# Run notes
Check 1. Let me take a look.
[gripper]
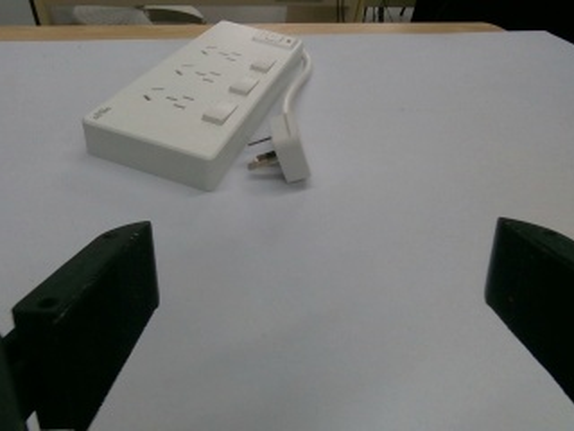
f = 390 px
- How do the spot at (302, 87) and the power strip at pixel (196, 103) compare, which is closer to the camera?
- the power strip at pixel (196, 103)
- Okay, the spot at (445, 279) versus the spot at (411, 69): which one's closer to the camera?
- the spot at (445, 279)
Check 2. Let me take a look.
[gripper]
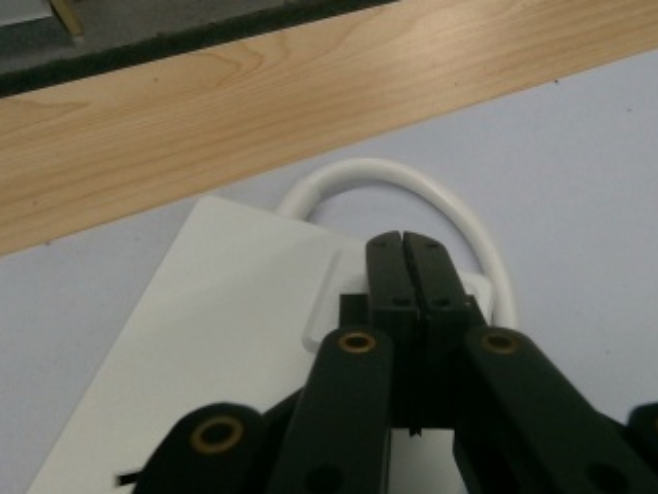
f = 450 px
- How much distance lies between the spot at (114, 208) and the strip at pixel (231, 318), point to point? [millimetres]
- 99 mm
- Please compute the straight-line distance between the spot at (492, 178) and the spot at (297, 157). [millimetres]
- 81 mm
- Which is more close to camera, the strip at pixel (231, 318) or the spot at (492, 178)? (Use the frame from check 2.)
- the strip at pixel (231, 318)
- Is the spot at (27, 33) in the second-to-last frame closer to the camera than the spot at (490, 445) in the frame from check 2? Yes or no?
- no
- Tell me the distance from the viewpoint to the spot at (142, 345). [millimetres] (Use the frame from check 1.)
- 163 mm
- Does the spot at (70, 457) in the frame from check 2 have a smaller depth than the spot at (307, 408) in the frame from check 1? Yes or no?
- yes
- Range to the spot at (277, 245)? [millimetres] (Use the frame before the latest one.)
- 216 mm
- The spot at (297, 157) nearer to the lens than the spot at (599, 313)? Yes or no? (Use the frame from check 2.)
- no
